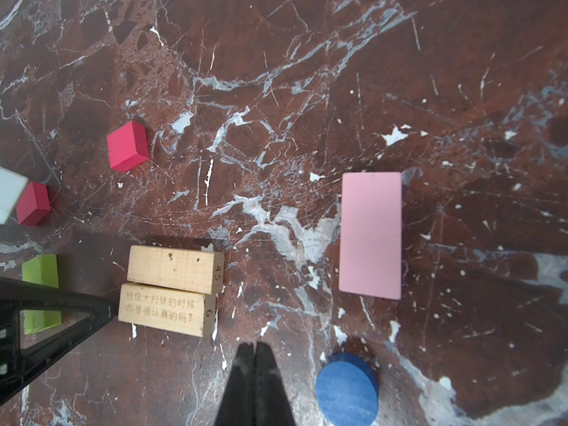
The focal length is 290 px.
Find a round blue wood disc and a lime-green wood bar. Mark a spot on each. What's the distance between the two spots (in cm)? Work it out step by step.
Round blue wood disc: pixel (347, 392), depth ~ 14.3 cm
Lime-green wood bar: pixel (40, 273), depth ~ 25.7 cm
Difference in the image plane ~ 23.8 cm
Depth difference = 25.7 - 14.3 = 11.4 cm
Total distance = sqrt(difference in the image plane**2 + depth difference**2) = sqrt(23.8**2 + 11.4**2) = 26.4 cm
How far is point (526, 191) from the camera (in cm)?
13.8
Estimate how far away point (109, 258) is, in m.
0.246
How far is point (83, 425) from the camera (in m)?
0.230
